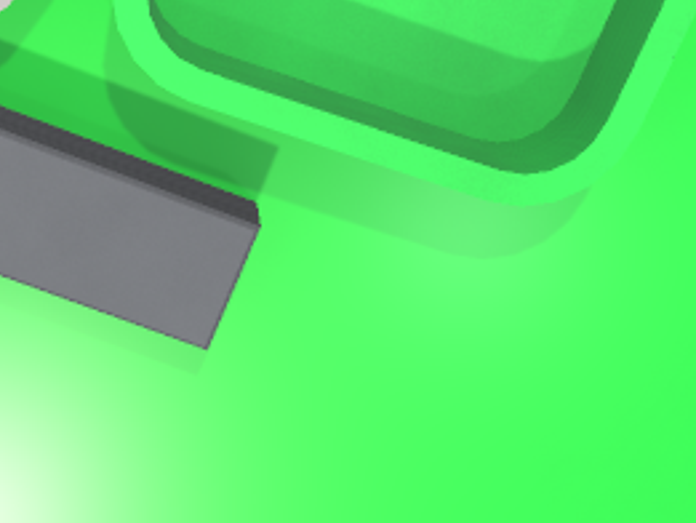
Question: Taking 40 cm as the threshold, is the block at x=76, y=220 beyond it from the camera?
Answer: nope

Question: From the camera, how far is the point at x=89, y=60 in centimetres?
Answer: 30

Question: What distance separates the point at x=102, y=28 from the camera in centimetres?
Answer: 30

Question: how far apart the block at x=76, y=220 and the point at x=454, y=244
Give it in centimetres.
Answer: 9

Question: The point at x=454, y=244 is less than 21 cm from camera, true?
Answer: nope

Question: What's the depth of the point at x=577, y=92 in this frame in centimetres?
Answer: 31

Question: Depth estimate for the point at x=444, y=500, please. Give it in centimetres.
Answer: 34

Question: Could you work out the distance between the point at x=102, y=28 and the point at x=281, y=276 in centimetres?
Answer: 7

